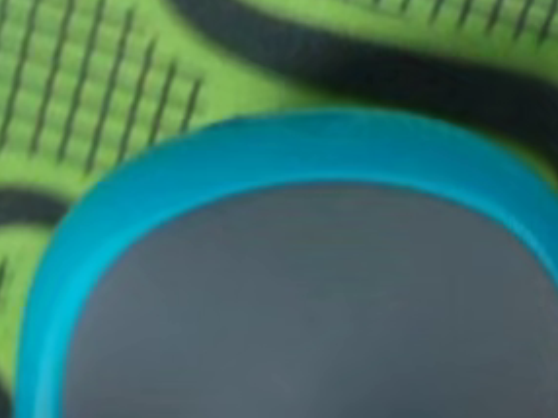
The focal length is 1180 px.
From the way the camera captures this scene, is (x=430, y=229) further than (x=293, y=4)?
No

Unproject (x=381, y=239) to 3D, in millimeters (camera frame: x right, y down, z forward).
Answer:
(8, 2, 91)

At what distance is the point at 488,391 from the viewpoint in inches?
3.52

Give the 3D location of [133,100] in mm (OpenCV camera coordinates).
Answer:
(-18, -14, 151)

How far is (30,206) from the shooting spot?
0.154m

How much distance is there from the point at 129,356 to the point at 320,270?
0.016m

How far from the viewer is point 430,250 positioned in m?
0.091

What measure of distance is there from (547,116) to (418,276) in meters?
0.068

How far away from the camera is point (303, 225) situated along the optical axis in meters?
0.091

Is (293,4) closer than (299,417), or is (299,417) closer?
(299,417)

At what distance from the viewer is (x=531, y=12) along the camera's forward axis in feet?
0.489

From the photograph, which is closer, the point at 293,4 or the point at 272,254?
the point at 272,254

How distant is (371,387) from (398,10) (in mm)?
72

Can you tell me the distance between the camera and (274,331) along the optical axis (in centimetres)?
8.9

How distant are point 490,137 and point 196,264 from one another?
7.2cm

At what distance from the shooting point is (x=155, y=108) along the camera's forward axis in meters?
0.151

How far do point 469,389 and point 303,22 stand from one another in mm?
71

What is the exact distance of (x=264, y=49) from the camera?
149 millimetres

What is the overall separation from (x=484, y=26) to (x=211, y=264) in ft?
0.234

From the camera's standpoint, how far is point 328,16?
149 millimetres

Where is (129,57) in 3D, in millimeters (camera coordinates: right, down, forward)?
(-19, -19, 149)
